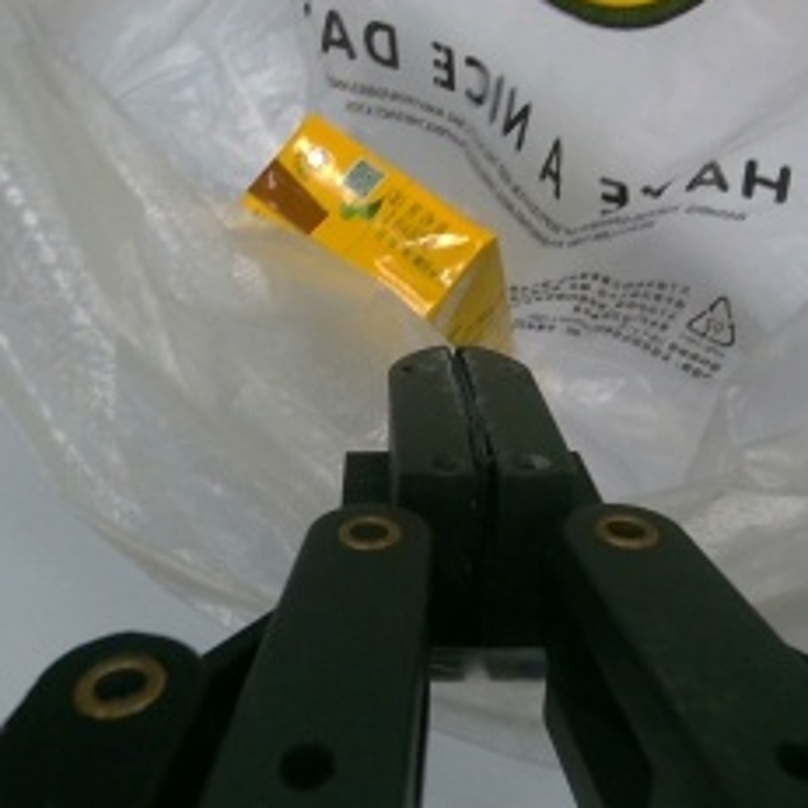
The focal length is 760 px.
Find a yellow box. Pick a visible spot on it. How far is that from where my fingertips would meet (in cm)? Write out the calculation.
Where the fingertips would meet: at (467, 446), depth ≈ 11.2 cm
Yellow box: at (386, 232), depth ≈ 19.1 cm
Forward = object depth − fingertip depth = 19.1 − 11.2 = 7.9 cm
Right of the fingertips ≈ -1.4 cm
Down from the fingertips ≈ -4.8 cm
Total distance = √(forward² + right² + down²) = √(7.9² + (-1.4)² + (-4.8)²) = 9.3 cm
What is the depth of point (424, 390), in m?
0.10
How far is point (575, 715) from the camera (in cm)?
7.2
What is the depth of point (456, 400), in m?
0.10
